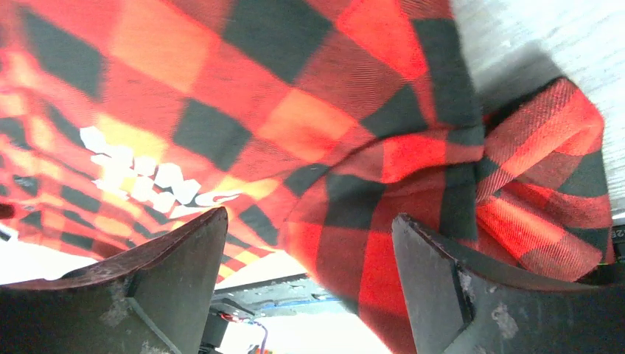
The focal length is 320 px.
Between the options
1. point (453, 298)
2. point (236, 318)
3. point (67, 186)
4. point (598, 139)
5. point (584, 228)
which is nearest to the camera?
point (453, 298)

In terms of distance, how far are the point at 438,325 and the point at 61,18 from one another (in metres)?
0.186

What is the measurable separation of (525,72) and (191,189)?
211 millimetres

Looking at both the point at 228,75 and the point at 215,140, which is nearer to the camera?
the point at 228,75

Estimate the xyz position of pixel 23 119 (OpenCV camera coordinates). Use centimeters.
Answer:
(-20.0, -4.0, 21.7)

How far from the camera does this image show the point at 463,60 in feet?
0.402

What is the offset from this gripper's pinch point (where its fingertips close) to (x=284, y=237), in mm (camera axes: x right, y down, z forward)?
(-19, 26, 84)

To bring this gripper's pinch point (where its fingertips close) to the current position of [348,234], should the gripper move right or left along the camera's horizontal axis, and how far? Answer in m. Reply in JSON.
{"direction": "right", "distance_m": 0.022}

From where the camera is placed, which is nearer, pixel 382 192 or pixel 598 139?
pixel 598 139

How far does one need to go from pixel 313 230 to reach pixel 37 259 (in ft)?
2.635

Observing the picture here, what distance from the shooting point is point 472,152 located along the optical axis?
13.7cm

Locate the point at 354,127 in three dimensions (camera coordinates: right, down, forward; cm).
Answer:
(2.0, -2.5, 15.9)

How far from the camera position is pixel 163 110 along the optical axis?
169 millimetres

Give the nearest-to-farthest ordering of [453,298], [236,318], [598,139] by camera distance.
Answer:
[453,298]
[598,139]
[236,318]

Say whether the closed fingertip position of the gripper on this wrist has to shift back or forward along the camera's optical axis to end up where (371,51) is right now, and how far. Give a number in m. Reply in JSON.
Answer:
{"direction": "back", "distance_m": 0.024}

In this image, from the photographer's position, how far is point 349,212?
0.600 feet

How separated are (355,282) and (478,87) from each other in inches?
4.29

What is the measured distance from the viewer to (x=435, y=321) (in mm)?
95

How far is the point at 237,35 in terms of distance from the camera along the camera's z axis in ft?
0.425

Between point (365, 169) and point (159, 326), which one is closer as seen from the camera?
point (159, 326)

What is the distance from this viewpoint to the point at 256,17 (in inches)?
4.74

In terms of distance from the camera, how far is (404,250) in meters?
0.125

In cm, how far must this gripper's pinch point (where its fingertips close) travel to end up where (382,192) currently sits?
4.6

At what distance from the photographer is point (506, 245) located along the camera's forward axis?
6.50 inches

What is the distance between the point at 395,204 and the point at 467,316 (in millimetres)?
88

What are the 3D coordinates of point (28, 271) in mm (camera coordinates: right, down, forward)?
(-629, 205, 694)

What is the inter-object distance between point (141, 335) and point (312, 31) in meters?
0.112
